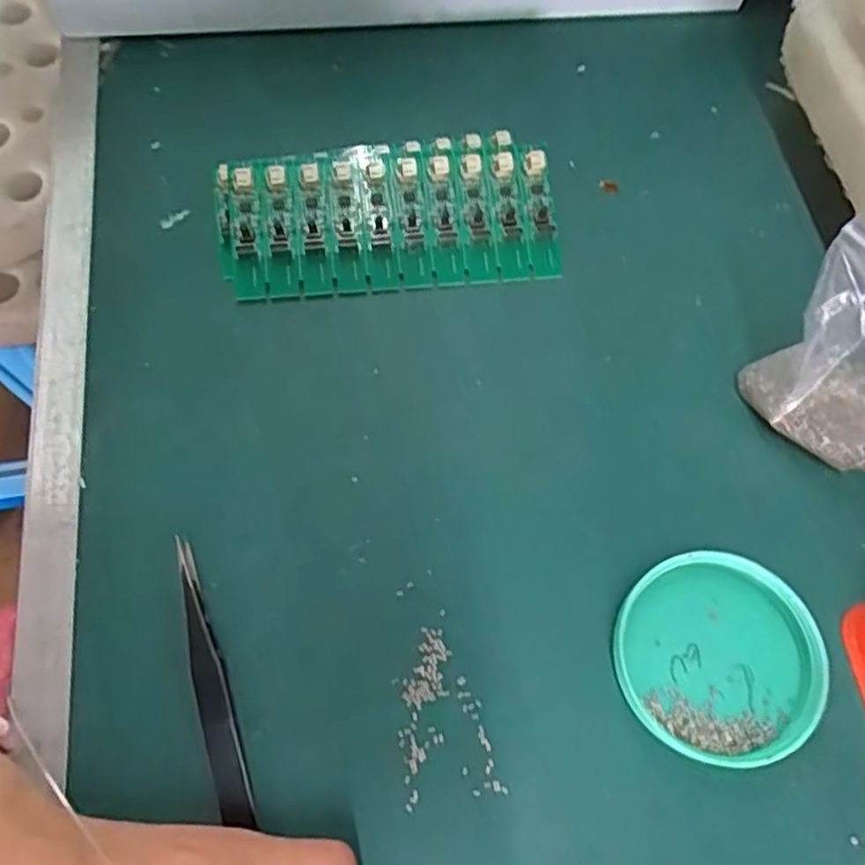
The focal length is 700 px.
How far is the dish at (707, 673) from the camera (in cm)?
23.7
